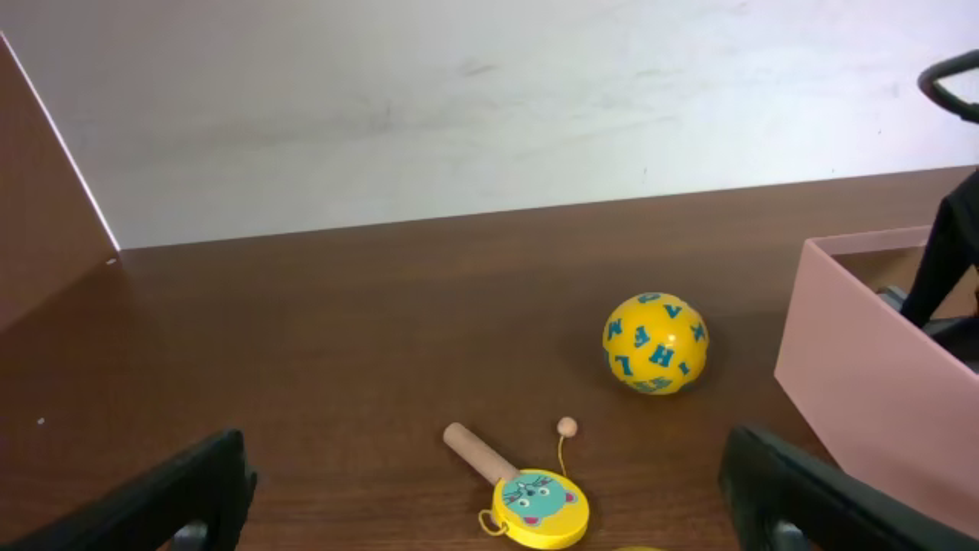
Based on this camera view, which vertical direction (down or up) increases the gripper's clearance from the yellow rattle drum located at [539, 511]? up
quick one: does the yellow ball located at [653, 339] have to move left or right to line up with the gripper? left
Along the horizontal axis, is the yellow rattle drum right of the end effector? Reply YES or NO. YES
Which way does the yellow rattle drum have to go in the picture to reach the yellow ball? Up or down? up
Is advancing the gripper 400 mm enough to take its fingertips past the yellow ball? Reply YES or NO. YES
